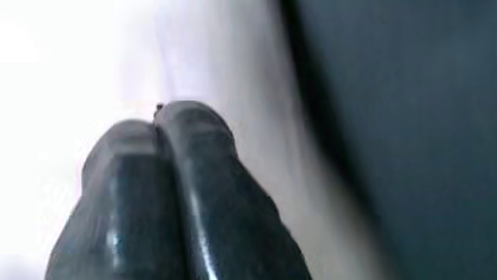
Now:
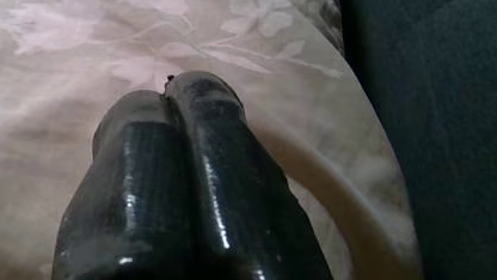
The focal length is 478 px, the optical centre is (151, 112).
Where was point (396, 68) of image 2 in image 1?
[370, 91]
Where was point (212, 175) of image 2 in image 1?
on the gripper
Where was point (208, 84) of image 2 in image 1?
on the gripper
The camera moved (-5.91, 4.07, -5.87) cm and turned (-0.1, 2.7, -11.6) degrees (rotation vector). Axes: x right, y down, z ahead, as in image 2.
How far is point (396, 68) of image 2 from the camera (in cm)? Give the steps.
In image 1: (370, 91)
Lens distortion: small
Without the rotation = (370, 91) rotated by (0.1, -2.7, 11.6) degrees = (343, 132)
Disparity in y = 132 - 68 = 64 px
Pixels from centre = 132 - 112 = 20 px
Depth = (focal length * move down - pixels from centre * move ahead) / disparity = (478 * 4.07 - 20 * (-5.87)) / 64 = (1945.46 - (-117.4)) / 64 = 2062.86 / 64 = 32.2 cm
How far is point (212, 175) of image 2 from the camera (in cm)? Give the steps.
In image 1: it moves with the camera, so can't triangulate
Depth ≈ 6.2 cm
